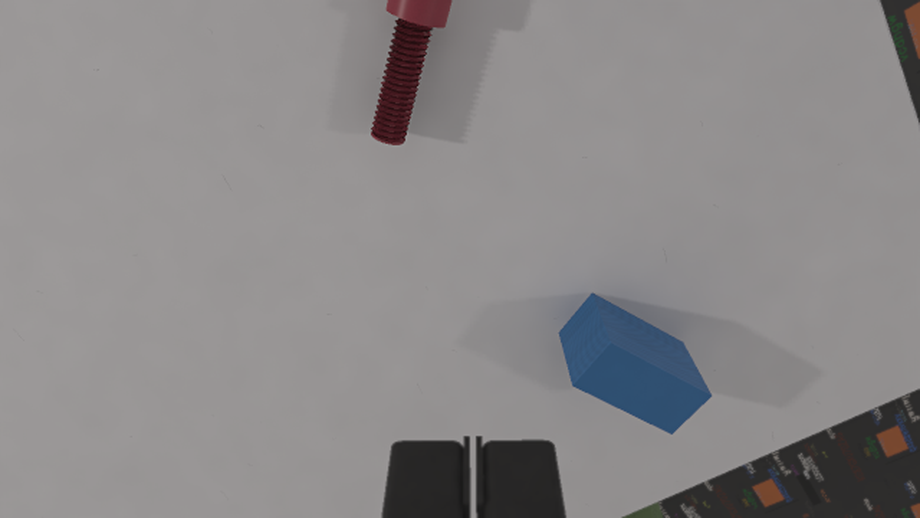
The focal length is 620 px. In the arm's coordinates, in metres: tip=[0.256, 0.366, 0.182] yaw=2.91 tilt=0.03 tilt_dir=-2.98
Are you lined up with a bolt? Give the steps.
Bolt: pixel (406, 65)
Spot straight below the gripper: (457, 107)
Offset right in the image ~ -0.026 m
Offset up in the image ~ 0.029 m
Image right, in the arm's axes = (cos(yaw), sin(yaw)) = (cos(2.91), sin(2.91)) = (-0.973, 0.230)
Image up, in the arm's axes = (-sin(yaw), cos(yaw)) = (-0.230, -0.973)
Move = offset right * image right + offset up * image up = -0.026 * (-0.973, 0.230) + 0.029 * (-0.230, -0.973) = (0.019, -0.034) m
Target = tip + move = (0.256, 0.366) + (0.019, -0.034) = (0.275, 0.332) m
Distance to move = sqrt(0.019**2 + (-0.034)**2) = 0.039 m
Lined up (within 0.02 m)? 0.039 >= 0.02, so no
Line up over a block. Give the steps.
Block: pixel (631, 364)
Spot straight below the gripper: (457, 107)
Offset right in the image ~ 0.101 m
Offset up in the image ~ -0.143 m
Image right, in the arm's axes = (cos(yaw), sin(yaw)) = (cos(2.91), sin(2.91)) = (-0.973, 0.230)
Image up, in the arm's axes = (-sin(yaw), cos(yaw)) = (-0.230, -0.973)
Move = offset right * image right + offset up * image up = 0.101 * (-0.973, 0.230) + (-0.143) * (-0.230, -0.973) = (-0.065, 0.162) m
Target = tip + move = (0.256, 0.366) + (-0.065, 0.162) = (0.191, 0.528) m
Distance to move = sqrt((-0.065)**2 + 0.162**2) = 0.175 m
Lined up before moving (within 0.02 m)? 0.175 >= 0.02, so no
